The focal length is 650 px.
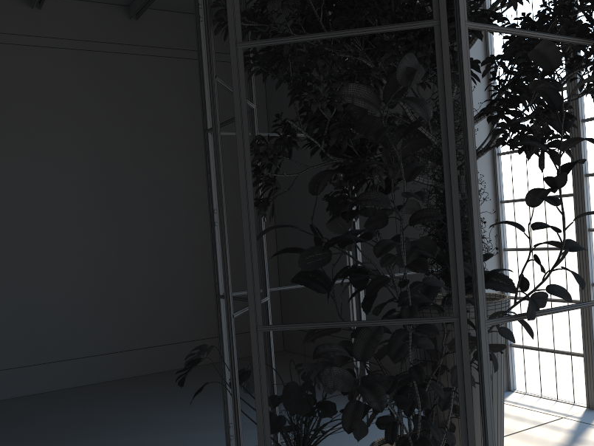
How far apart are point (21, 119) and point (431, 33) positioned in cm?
545

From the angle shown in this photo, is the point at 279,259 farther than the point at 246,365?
Yes

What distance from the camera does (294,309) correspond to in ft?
27.2

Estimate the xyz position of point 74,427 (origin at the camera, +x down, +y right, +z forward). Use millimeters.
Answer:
(1755, -1916, 5619)

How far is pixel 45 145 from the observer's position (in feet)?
23.8

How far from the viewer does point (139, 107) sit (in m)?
7.81

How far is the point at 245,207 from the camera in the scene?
2.54 meters

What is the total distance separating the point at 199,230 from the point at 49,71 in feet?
8.05

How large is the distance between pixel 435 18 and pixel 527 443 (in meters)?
3.12

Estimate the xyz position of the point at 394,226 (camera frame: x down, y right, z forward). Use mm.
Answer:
(34, 967, 6475)

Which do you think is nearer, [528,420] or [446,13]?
[446,13]

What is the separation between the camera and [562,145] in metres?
2.46

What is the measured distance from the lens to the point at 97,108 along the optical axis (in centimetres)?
757

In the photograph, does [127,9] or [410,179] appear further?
[127,9]

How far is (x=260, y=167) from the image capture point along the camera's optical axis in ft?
10.2

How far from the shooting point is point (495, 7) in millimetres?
3496

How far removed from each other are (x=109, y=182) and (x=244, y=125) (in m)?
5.40

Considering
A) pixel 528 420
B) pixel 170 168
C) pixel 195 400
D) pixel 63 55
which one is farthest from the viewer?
pixel 170 168

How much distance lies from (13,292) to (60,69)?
98.0 inches

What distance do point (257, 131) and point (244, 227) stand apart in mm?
1351

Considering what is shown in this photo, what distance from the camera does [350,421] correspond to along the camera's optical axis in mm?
2617

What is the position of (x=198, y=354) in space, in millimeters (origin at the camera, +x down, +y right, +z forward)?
(695, -524, 3464)

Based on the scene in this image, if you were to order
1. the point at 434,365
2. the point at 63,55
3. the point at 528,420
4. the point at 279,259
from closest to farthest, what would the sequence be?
1. the point at 434,365
2. the point at 528,420
3. the point at 63,55
4. the point at 279,259
